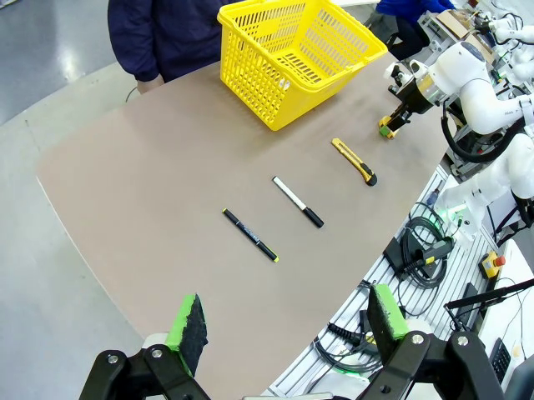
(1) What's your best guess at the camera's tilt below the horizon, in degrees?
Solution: 60°
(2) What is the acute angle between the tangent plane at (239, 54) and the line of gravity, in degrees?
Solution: 9°
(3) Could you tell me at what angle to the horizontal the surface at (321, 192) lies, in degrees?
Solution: 0°
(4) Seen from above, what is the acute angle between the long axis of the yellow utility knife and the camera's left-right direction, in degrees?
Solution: 48°
